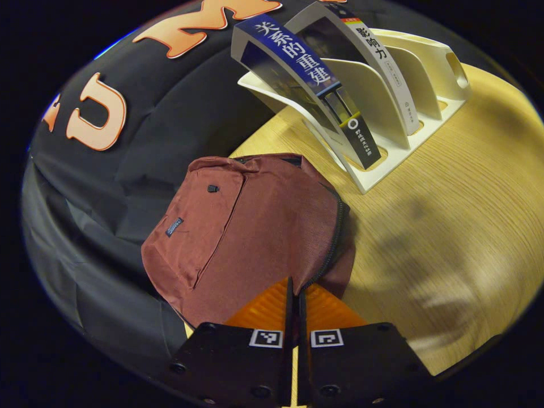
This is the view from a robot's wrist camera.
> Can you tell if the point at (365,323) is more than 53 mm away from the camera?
Yes
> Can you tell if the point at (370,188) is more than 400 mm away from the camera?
No
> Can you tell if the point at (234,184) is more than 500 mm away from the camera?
No
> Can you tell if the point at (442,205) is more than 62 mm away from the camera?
Yes
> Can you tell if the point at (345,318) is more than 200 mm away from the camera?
No
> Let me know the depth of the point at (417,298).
0.116 m
